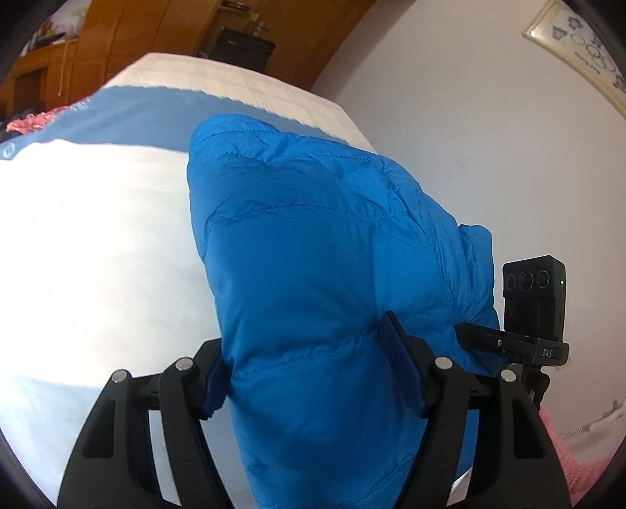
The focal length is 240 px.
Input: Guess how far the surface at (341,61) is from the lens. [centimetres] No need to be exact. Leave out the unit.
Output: 187
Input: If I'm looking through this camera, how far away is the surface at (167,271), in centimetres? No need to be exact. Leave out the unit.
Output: 20
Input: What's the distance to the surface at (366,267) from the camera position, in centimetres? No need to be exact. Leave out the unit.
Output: 13
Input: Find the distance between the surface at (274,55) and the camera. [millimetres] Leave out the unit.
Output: 1781
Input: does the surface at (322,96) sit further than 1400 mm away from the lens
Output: yes
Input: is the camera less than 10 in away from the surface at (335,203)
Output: yes
